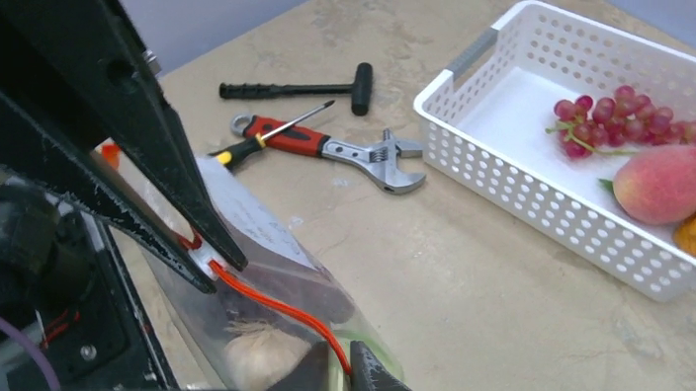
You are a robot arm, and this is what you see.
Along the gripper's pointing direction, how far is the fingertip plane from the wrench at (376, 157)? 33.6 centimetres.
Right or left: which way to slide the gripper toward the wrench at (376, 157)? Right.
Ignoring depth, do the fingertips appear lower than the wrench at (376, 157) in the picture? Yes.
